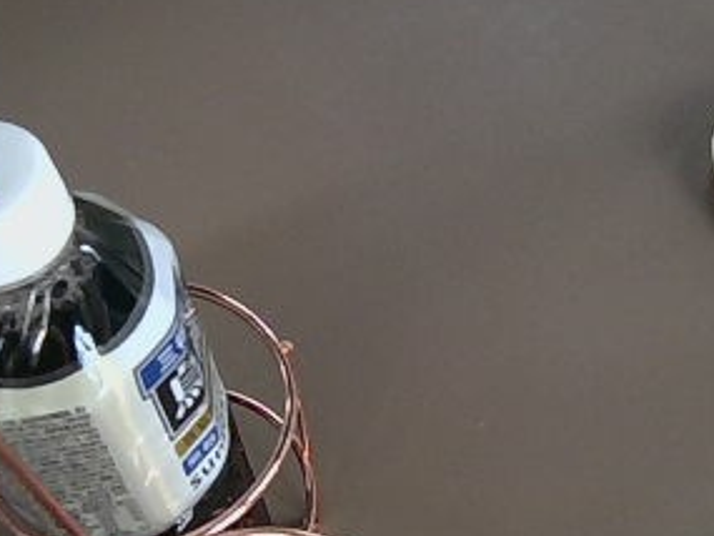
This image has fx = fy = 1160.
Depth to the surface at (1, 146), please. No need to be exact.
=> ~22 centimetres
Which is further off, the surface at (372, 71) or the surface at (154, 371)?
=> the surface at (372, 71)
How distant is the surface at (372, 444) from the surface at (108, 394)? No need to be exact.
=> ~19 centimetres
